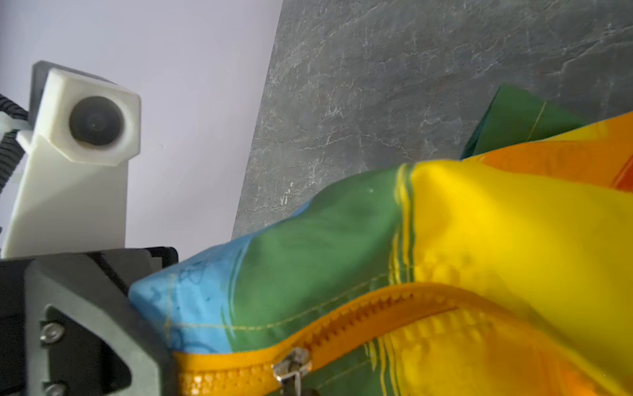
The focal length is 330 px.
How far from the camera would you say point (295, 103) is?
44.5cm

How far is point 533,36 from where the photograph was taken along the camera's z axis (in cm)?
21.2

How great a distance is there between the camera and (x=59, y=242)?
5.57 inches

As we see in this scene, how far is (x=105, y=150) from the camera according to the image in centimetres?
14.3

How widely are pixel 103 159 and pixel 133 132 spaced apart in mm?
18

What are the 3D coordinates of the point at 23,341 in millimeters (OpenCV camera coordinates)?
(-116, 53, 121)

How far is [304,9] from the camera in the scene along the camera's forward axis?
1.526 ft

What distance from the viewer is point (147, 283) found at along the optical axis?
4.24 inches

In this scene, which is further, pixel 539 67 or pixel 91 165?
pixel 539 67

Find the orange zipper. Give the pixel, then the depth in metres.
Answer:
(226, 379), 0.093 metres

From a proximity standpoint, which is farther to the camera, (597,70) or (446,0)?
(446,0)

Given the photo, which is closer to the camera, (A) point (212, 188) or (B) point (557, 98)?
(B) point (557, 98)

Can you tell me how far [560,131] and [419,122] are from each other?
10.7cm

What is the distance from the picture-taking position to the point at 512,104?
185 mm

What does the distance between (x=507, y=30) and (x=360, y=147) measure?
0.138m

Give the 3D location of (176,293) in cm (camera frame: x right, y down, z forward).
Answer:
(-4.5, 2.9, 10.2)

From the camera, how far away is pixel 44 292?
0.370 ft

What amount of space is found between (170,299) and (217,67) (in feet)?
1.713
